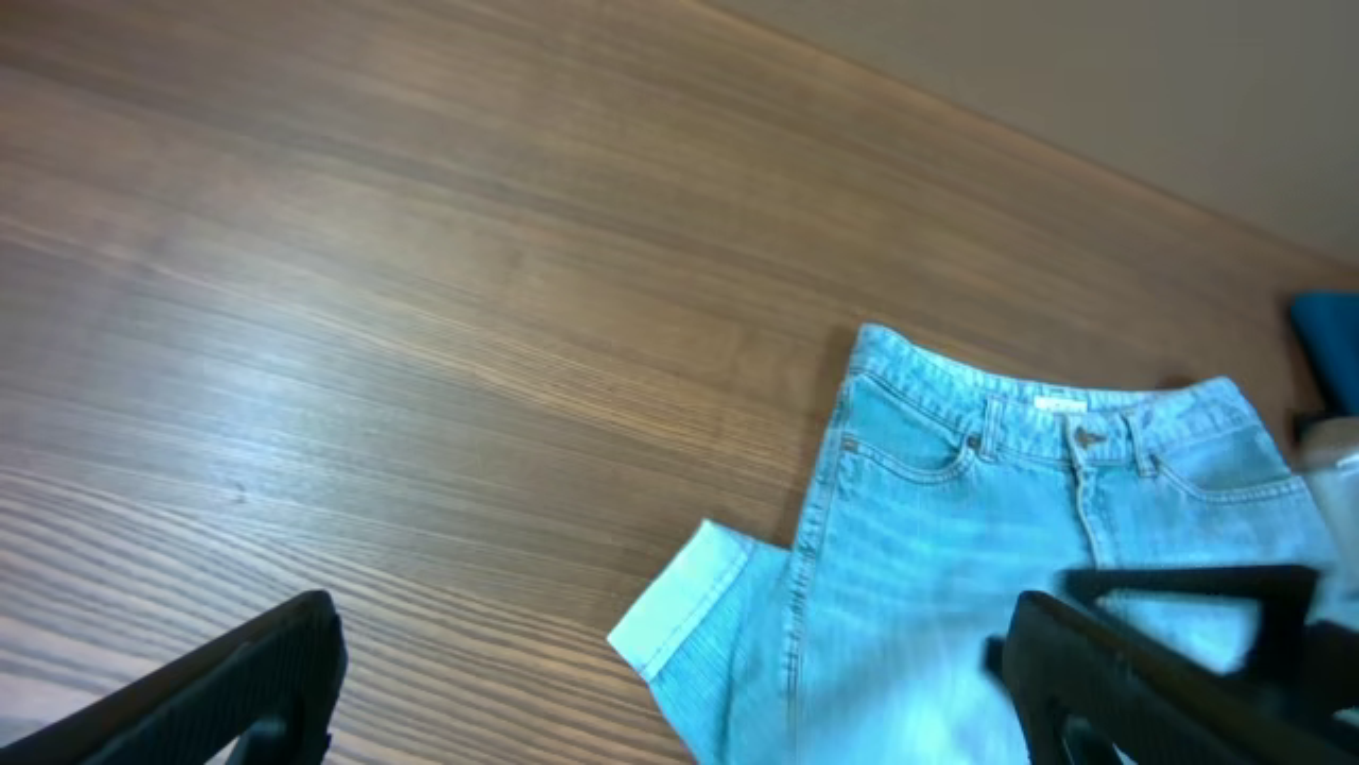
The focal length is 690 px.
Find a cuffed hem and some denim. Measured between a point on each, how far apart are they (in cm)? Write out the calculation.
Cuffed hem: at (672, 606), depth ≈ 40.1 cm
Denim: at (999, 479), depth ≈ 49.2 cm
Difference across the image ≈ 24.1 cm
Depth difference = 49.2 - 40.1 = 9.1 cm
Distance = √(difference across the image² + depth difference²) = √(24.1² + 9.1²) = 25.8 cm
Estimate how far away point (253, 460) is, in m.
0.389
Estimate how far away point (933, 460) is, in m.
0.484
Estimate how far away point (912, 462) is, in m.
0.479
